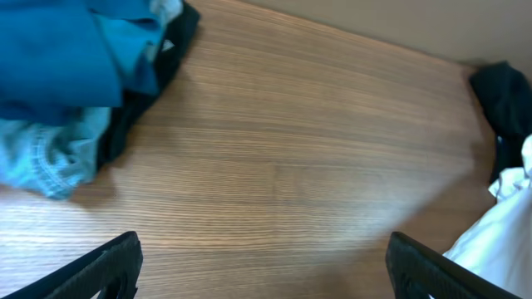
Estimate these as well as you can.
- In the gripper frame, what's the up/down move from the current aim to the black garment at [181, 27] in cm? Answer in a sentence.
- According to the wrist camera, the black garment at [181, 27] sits relative to the claw's center line at 6.2 centimeters up.
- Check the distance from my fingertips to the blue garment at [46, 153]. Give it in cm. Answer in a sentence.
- The distance separating the blue garment at [46, 153] from the fingertips is 20.5 centimeters.
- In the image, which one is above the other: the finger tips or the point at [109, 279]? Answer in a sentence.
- In the image, the finger tips are above the point at [109, 279].
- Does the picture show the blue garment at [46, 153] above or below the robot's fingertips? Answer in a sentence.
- In the picture, the blue garment at [46, 153] is above the robot's fingertips.
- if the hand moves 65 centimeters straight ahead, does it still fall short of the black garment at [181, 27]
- Nope
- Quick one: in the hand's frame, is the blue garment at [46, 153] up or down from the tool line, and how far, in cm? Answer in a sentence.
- For the arm to point straight at the blue garment at [46, 153], its up/down shift in the gripper frame is 2.1 centimeters down.
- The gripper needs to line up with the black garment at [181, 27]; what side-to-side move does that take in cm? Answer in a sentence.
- The left/right displacement of the black garment at [181, 27] relative to the tool tip is 11.0 centimeters to the left.
